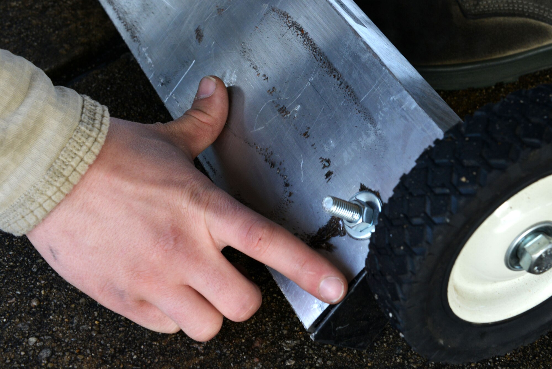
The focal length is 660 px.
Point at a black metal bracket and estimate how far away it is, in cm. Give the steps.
Position in the image: (351, 318)
Edges: (324, 343), (373, 296)
Span in pixels = sqrt((373 - 324)**2 + (343 - 296)**2) = 68 px
Actual span ~ 4.0 cm
Distance from the camera = focal length * actual span / span in pixels = 660 * 4.0 / 68 = 38.8 cm
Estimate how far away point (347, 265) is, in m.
0.391
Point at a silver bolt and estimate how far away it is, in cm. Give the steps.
Position in the image: (355, 212)
Edges: (321, 201), (377, 220)
Span in pixels = sqrt((377 - 321)**2 + (220 - 201)**2) = 59 px
Actual span ~ 3.3 cm
Distance from the camera = focal length * actual span / span in pixels = 660 * 3.3 / 59 = 36.9 cm
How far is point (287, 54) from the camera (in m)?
0.443
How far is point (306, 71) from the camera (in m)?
0.430
